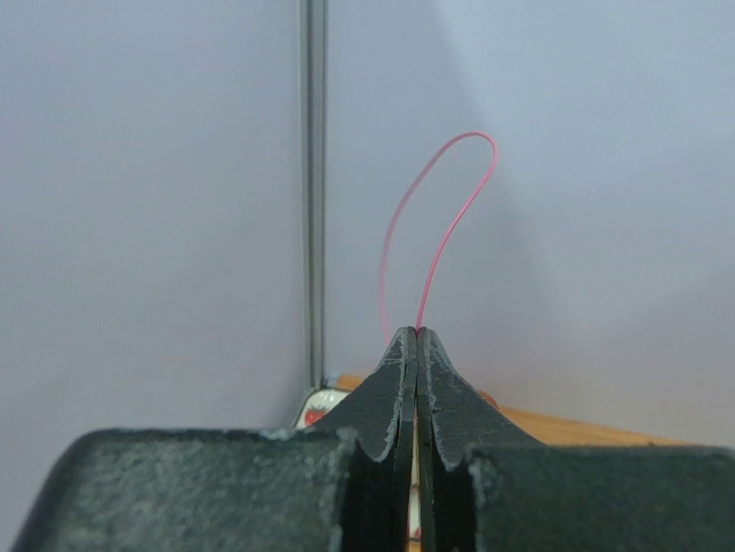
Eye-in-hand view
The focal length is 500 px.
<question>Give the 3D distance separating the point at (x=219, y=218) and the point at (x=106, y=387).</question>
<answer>21.0 centimetres.</answer>
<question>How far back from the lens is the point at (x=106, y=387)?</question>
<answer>43.7 centimetres.</answer>
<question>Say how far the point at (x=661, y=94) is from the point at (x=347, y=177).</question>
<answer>45.7 centimetres.</answer>
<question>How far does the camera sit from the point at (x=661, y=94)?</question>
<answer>61.3 centimetres.</answer>
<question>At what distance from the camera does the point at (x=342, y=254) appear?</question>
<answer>85.9 centimetres.</answer>
